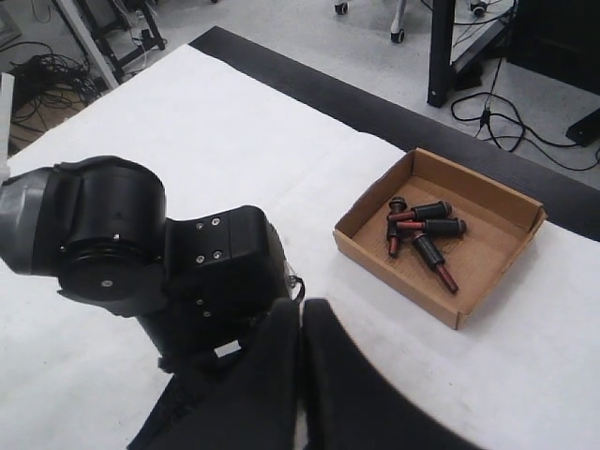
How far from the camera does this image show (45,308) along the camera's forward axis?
0.55 m

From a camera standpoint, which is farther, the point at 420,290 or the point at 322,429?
the point at 420,290

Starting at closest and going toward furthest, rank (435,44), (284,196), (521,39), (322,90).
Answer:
(284,196), (322,90), (435,44), (521,39)

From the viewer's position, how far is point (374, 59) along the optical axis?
1.87 metres

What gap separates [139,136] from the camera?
715mm

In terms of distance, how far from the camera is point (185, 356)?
31.7 cm

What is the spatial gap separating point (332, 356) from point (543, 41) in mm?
1812

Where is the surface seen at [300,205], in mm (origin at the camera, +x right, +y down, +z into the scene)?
(-1, 2, 575)

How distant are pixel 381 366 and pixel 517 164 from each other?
11.75 inches

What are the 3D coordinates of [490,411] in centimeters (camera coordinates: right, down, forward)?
(16.4, 17.8, 39.9)

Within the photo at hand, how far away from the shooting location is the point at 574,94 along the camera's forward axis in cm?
157.5

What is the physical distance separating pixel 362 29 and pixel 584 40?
2.828ft

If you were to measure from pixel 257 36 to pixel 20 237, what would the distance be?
6.780 feet

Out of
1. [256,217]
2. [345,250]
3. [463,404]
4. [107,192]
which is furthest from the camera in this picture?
[345,250]

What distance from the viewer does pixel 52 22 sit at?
8.381ft

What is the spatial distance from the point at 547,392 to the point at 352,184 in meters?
0.30

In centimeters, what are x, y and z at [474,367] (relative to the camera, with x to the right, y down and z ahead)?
(15.9, 14.9, 42.3)

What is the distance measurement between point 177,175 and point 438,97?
122.3cm

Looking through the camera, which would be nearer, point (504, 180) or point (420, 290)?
point (420, 290)

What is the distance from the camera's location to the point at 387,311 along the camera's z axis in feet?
1.54

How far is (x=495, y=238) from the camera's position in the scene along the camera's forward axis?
498 millimetres

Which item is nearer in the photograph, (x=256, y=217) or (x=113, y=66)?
(x=256, y=217)

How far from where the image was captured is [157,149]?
690 millimetres
